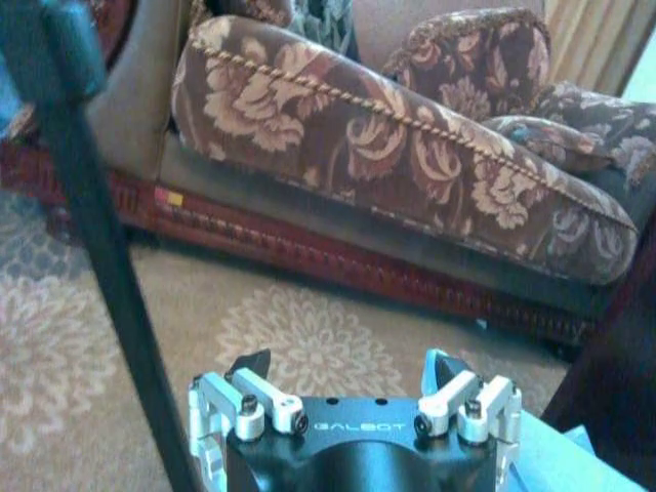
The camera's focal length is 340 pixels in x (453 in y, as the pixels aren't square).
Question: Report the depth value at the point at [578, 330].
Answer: 116.0 cm

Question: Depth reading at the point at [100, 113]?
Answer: 65.4 cm

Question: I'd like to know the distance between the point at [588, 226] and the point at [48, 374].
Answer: 124.2 cm

